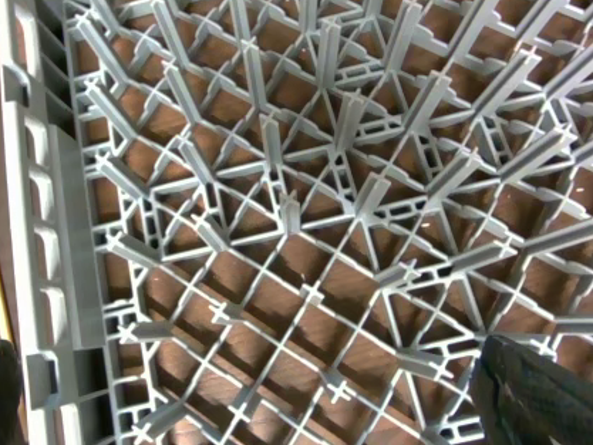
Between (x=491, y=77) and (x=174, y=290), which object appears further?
(x=491, y=77)

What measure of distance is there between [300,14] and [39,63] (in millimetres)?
203

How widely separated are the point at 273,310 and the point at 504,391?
0.26 metres

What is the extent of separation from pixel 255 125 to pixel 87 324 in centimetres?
19.5

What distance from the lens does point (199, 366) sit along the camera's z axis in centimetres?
33.1

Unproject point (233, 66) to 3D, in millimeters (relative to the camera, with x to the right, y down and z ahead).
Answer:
(-52, -130, 377)

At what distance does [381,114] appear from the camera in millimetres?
361

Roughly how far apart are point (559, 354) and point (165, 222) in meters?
0.29

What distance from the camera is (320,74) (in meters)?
0.35

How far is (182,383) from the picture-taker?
1.081 feet

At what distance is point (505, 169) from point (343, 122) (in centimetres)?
12.4

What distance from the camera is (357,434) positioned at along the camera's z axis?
1.062 feet

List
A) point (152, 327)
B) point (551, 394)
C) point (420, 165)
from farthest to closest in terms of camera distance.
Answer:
point (420, 165)
point (152, 327)
point (551, 394)

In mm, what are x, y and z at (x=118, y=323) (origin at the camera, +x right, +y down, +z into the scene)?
(-133, 76, 333)

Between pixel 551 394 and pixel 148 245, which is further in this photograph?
pixel 148 245

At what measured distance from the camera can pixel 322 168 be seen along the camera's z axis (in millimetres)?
360

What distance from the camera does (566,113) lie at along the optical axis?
361 mm

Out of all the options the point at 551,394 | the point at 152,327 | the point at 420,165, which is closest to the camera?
the point at 551,394

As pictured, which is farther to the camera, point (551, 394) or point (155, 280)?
point (155, 280)

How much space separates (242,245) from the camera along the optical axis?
0.34 m

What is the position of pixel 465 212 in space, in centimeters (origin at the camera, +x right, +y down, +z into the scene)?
(11.9, -0.7, 34.5)

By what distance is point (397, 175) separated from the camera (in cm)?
34.7

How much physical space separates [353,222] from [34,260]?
0.708 feet
